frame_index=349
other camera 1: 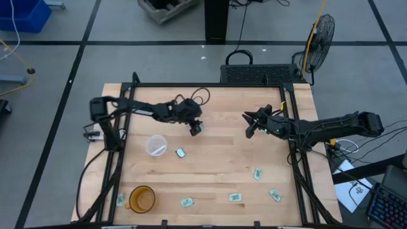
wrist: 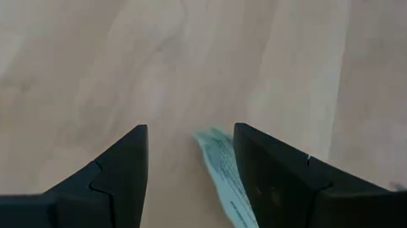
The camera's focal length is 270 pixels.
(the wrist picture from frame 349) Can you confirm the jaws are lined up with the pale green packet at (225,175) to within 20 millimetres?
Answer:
Nope
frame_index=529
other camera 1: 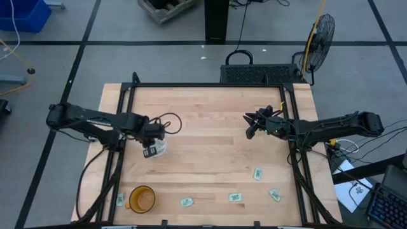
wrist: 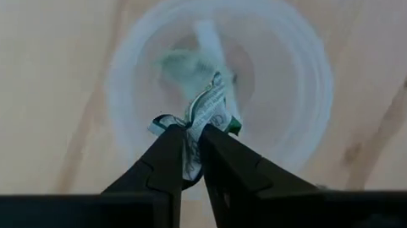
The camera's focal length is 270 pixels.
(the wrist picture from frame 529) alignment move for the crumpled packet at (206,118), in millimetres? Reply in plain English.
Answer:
Needs 6 millimetres to the right and 7 millimetres up to point at the crumpled packet at (206,118).
